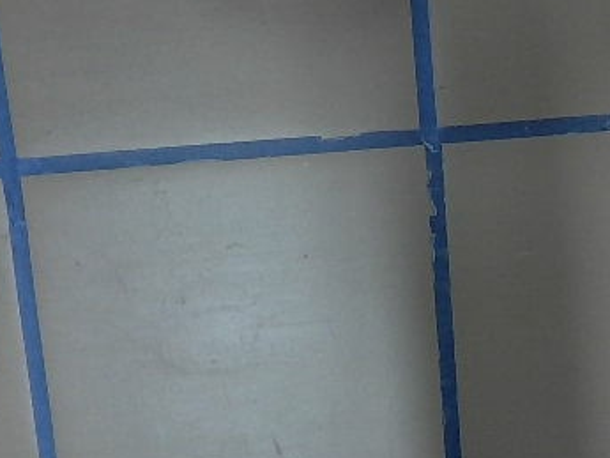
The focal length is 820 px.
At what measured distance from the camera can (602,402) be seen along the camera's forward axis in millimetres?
491

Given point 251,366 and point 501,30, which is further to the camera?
point 251,366

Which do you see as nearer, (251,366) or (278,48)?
(278,48)

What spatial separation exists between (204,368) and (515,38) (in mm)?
267

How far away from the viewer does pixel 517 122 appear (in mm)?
463

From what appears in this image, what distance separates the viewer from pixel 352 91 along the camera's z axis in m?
0.47

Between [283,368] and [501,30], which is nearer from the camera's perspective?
[501,30]

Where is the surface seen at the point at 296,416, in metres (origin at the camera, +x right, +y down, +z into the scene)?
(-0.005, 0.113, 0.506)

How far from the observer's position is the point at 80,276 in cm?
49.8

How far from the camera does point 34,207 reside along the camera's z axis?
49.2 cm

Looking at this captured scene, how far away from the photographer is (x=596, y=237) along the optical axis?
472 millimetres

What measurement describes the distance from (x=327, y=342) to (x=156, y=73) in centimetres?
18.5

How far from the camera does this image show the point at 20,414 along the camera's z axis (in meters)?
0.52

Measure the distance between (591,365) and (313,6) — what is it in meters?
0.27

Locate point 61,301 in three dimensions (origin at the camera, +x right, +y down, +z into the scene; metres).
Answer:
(-0.141, 0.042, 0.501)

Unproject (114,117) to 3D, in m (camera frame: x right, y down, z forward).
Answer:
(-0.107, -0.064, 0.479)

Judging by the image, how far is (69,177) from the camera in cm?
48.7

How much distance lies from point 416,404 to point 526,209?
136 millimetres

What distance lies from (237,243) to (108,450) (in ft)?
0.49

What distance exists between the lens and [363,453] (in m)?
0.51

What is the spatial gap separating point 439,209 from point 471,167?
0.03 m
